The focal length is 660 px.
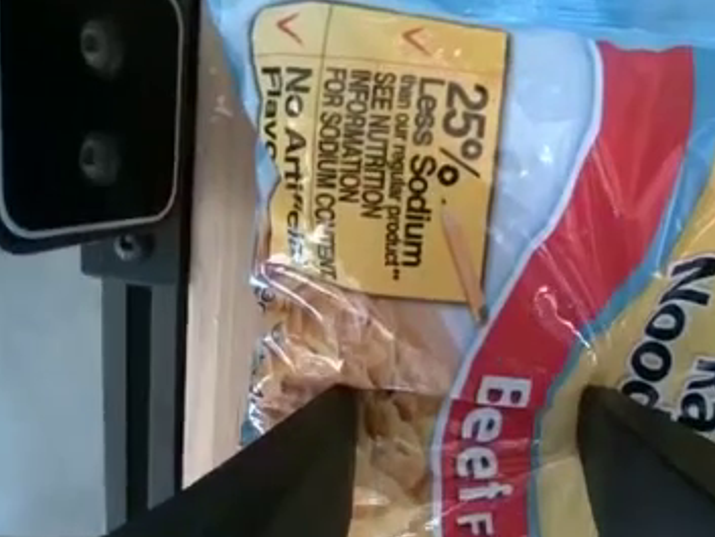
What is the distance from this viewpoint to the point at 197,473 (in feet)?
0.438

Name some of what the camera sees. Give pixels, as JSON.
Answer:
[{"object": "black box", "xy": [19, 98]}]

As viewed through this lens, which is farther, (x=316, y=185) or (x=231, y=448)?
(x=231, y=448)

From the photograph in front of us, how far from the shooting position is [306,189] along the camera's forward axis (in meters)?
0.099

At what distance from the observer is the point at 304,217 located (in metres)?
0.100

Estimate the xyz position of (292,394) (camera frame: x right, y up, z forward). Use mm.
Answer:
(-10, -20, 105)

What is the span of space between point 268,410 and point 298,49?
2.19 inches

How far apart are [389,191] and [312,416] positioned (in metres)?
0.034

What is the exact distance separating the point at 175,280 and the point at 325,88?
0.049 m

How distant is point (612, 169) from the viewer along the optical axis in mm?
91

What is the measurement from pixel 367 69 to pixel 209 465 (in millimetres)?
84

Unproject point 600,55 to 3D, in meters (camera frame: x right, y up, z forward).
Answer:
(0.034, 0.030, 0.090)

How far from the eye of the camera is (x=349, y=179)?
0.319 ft

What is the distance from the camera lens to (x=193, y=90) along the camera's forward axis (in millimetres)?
116

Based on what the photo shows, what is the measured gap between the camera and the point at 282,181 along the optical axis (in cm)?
9.9

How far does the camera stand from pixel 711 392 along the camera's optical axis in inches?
3.76
